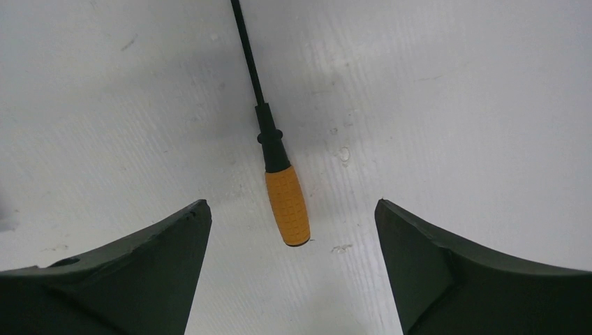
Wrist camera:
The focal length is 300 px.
Q1. Do you see a screwdriver anywhere? True or false?
A1. True

Q2. Camera-to-surface at 330,164 range?
A2. 208 millimeters

Q3. distance between the surface at 200,223 and the surface at 9,224?
A3. 179 millimeters

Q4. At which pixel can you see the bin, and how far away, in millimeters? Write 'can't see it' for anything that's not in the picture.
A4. can't see it

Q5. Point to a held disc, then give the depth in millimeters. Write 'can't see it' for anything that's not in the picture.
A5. can't see it

